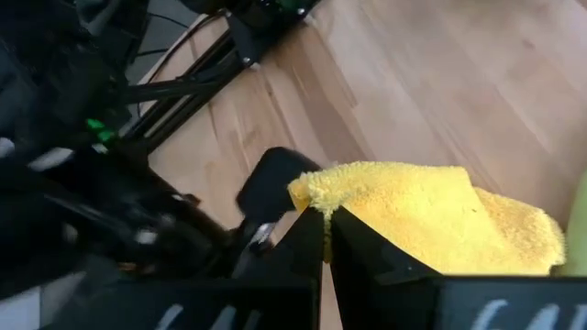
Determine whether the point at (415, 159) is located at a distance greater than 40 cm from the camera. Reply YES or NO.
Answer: NO
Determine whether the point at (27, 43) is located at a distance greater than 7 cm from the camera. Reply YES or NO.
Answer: YES
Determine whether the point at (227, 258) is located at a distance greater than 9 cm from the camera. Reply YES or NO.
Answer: YES
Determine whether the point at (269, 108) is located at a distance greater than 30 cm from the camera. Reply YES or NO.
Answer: YES
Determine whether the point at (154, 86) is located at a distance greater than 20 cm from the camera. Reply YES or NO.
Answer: YES
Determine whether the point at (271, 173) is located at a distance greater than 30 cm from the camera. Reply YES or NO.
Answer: NO
